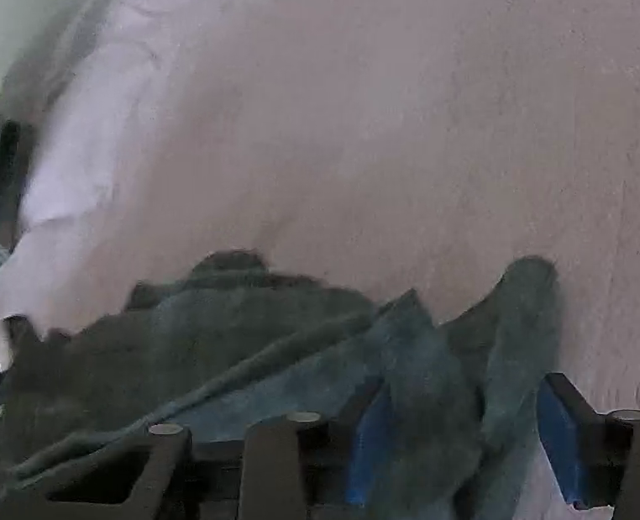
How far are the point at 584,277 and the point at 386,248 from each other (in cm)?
8.5

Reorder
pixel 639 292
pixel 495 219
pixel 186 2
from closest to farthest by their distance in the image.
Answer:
pixel 639 292 < pixel 495 219 < pixel 186 2

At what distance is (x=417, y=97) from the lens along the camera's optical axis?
282 millimetres

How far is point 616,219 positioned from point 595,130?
0.134 feet

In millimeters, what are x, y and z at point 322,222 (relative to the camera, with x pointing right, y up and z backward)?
(1, 17, -282)

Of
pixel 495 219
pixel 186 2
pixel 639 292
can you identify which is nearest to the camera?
pixel 639 292

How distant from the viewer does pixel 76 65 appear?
64.8 cm

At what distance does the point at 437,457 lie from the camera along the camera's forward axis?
0.527 ft

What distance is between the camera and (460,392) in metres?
0.168

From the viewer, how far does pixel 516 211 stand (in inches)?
8.61

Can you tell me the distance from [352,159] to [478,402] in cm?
15.4

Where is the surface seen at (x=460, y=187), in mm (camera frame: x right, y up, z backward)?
(55, 28, -241)

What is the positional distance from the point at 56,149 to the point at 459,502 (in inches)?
20.27

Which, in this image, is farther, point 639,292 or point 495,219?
point 495,219

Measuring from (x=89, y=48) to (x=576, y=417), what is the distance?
689 millimetres

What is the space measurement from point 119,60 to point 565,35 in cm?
44.3

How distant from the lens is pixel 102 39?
63.6 centimetres

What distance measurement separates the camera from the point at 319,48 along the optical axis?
0.354m

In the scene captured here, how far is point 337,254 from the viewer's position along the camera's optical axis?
0.266 m

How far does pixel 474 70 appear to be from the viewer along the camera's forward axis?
0.266 meters

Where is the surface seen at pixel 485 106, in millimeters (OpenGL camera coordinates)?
(69, 65, -252)
